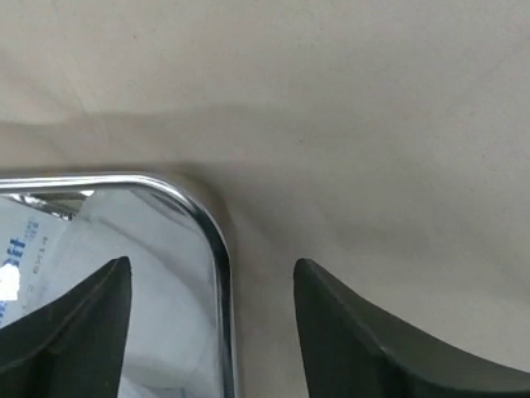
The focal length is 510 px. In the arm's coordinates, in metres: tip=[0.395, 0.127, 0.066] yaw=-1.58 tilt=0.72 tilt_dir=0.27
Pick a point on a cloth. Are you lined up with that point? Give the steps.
Cloth: at (381, 67)
Where the gripper would land if it went straight down: (243, 232)
Offset right in the picture ≈ 0.048 m
Offset up in the picture ≈ 0.060 m
Picture right, in the arm's axes = (cos(yaw), sin(yaw)) = (cos(-1.58), sin(-1.58)) = (-0.009, -1.000)
Picture up, in the arm's axes = (-sin(yaw), cos(yaw)) = (1.000, -0.009)
Move = offset right * picture right + offset up * picture up = 0.048 * (-0.009, -1.000) + 0.060 * (1.000, -0.009) = (0.060, -0.049) m
New position = tip + move = (0.395, 0.127) + (0.060, -0.049) = (0.455, 0.078) m
Distance to move = sqrt(0.060^2 + (-0.049)^2) = 0.077 m
Lined up (within 0.02 m)? 0.077 >= 0.02, so no
